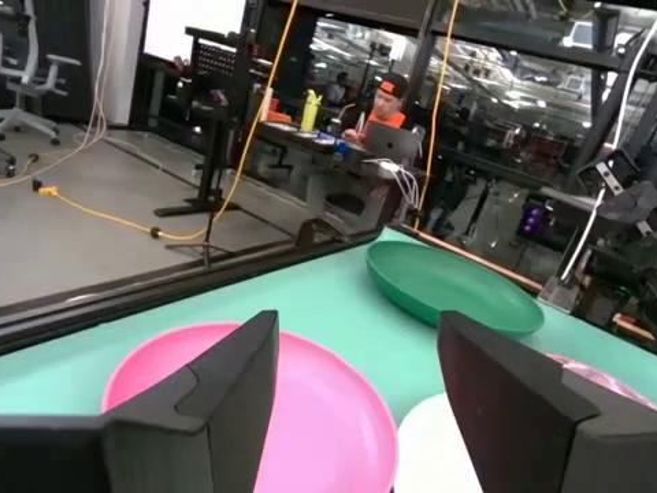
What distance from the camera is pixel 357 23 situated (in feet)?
11.55

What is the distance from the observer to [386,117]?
2.72 meters

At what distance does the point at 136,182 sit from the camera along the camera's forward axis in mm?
3165

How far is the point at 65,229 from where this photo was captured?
223.4 cm

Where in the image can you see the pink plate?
(284, 397)

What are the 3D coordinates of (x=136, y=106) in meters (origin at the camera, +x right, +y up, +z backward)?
(-1.826, 1.330, -4.147)

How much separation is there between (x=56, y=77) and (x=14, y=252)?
2.14 m

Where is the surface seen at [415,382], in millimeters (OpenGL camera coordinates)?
(80, -127, -412)

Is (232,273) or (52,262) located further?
(52,262)

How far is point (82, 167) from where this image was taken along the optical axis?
314.4 centimetres

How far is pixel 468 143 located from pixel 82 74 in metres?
3.27

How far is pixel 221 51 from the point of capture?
2260 millimetres

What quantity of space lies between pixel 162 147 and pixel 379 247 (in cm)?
401.4

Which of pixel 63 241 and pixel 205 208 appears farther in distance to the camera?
pixel 205 208

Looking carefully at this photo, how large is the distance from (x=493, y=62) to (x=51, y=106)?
3560 millimetres

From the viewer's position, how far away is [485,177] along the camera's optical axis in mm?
3475

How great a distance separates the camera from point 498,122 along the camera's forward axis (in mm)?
3404

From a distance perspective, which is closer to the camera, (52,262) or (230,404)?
(230,404)
